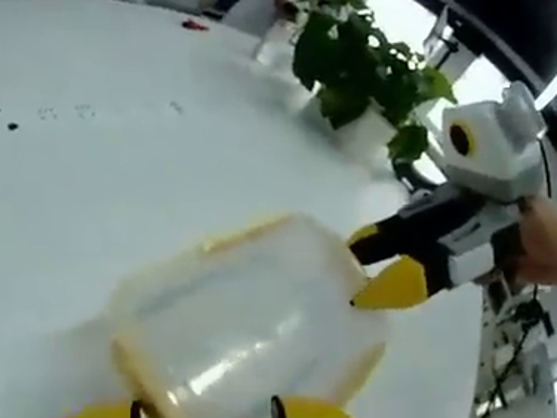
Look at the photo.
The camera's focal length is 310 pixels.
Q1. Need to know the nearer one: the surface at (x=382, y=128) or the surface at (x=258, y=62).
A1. The surface at (x=382, y=128).

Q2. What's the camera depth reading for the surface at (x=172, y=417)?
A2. 9.2 cm.

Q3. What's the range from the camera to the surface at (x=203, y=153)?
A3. 33.3 cm.

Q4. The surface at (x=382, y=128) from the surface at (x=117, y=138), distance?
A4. 46.0 cm.

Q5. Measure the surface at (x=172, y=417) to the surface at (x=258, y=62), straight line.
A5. 82.4 cm.

